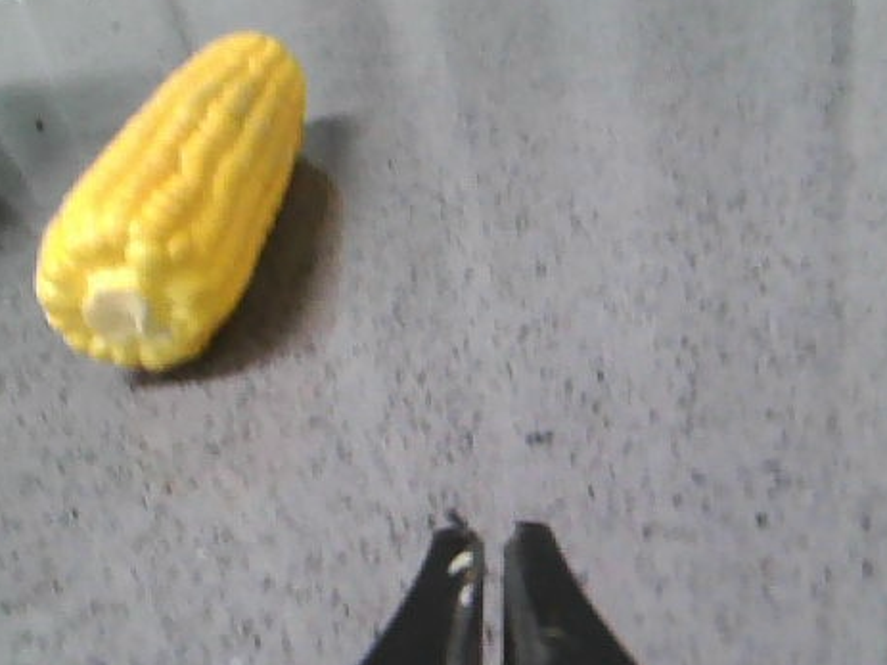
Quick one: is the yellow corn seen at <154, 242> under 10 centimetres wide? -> Yes.
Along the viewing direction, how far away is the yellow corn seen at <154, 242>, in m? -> About 0.221 metres.
